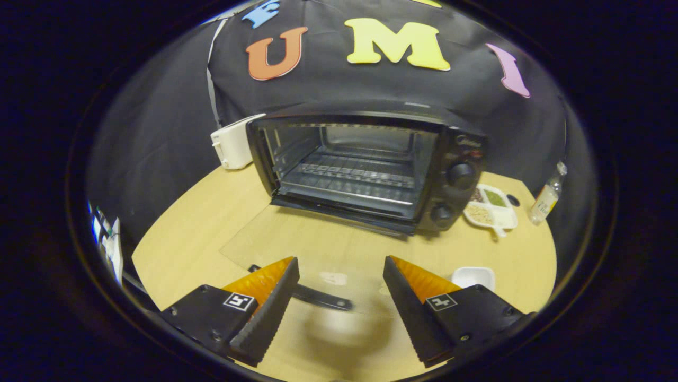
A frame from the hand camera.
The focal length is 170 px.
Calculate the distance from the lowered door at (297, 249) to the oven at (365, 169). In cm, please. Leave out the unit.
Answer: 23.3
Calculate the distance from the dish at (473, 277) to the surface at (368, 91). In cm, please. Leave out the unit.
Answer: 63.4
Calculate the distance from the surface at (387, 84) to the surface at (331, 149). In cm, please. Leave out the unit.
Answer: 33.5
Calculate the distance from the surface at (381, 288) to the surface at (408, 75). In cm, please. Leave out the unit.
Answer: 65.8
